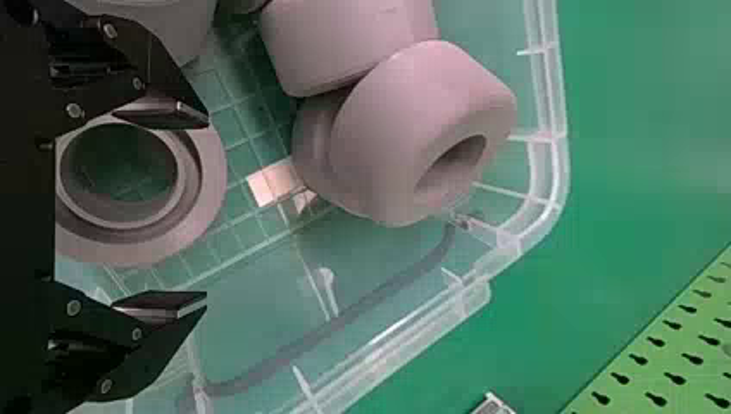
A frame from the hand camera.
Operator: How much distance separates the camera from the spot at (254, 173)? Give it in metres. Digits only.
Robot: 0.266
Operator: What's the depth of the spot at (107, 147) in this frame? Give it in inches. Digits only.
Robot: 8.6
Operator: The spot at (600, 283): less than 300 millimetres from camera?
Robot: Nope.
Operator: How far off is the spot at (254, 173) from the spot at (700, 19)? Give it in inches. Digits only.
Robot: 25.2
